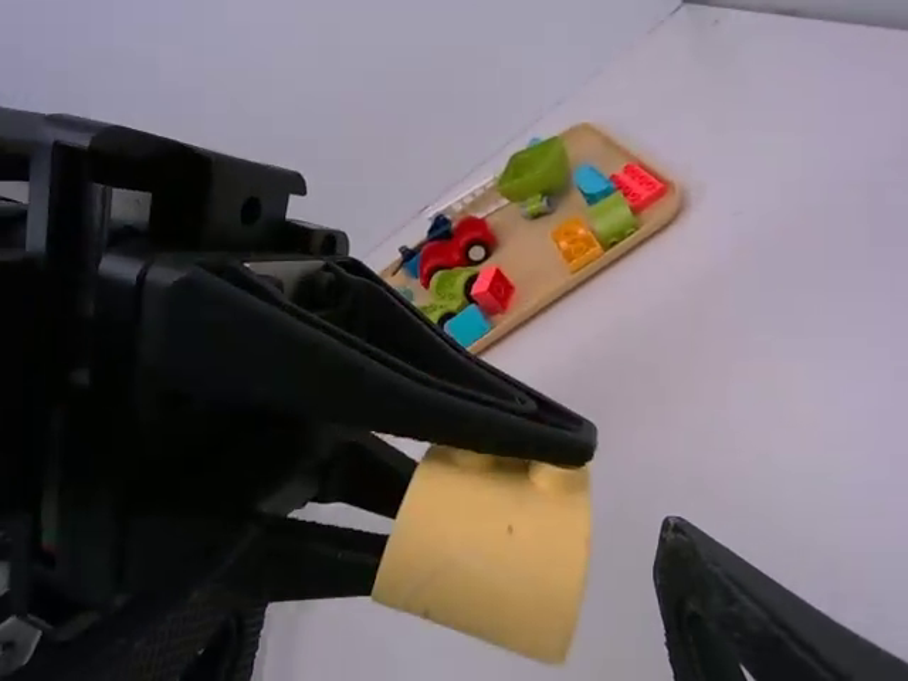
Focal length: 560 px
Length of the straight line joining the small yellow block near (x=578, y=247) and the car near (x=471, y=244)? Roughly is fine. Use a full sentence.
distance from the small yellow block near (x=578, y=247) to the car near (x=471, y=244) is roughly 0.15 m
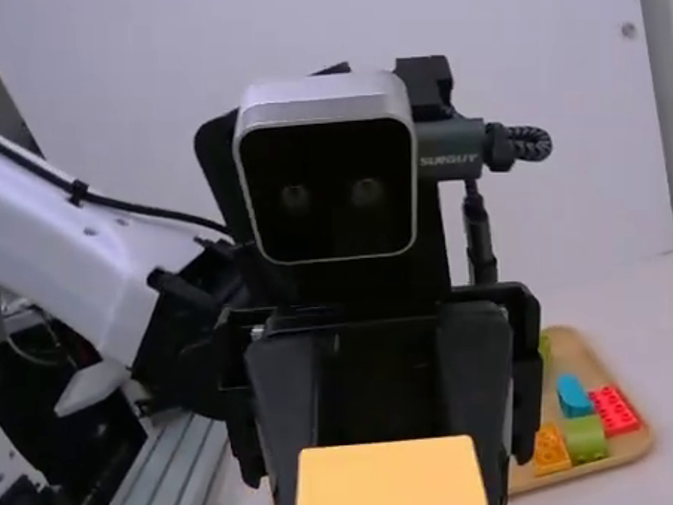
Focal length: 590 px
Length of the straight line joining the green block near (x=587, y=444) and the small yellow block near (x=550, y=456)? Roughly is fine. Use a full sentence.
distance from the green block near (x=587, y=444) to the small yellow block near (x=550, y=456) is roughly 0.03 m
